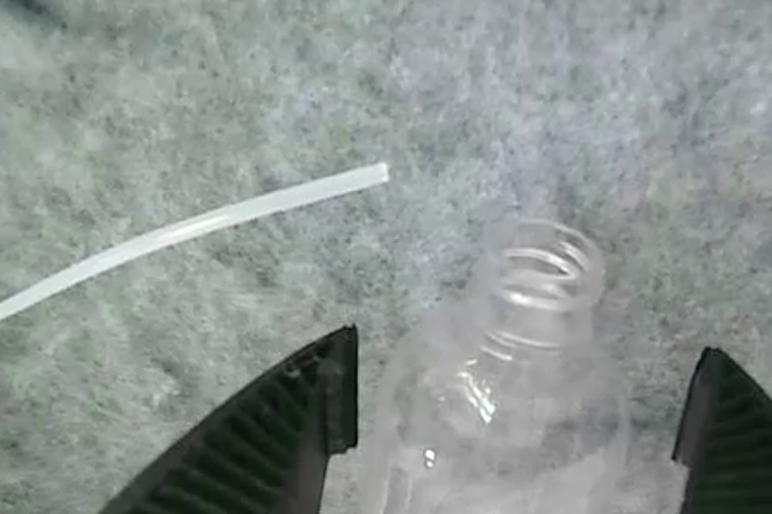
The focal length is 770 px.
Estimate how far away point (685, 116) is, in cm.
12.7
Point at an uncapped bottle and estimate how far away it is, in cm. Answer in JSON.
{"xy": [514, 440], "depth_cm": 15.6}
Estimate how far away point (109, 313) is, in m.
0.155
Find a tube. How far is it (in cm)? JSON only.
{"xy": [147, 241], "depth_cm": 14.7}
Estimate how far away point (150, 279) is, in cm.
15.0
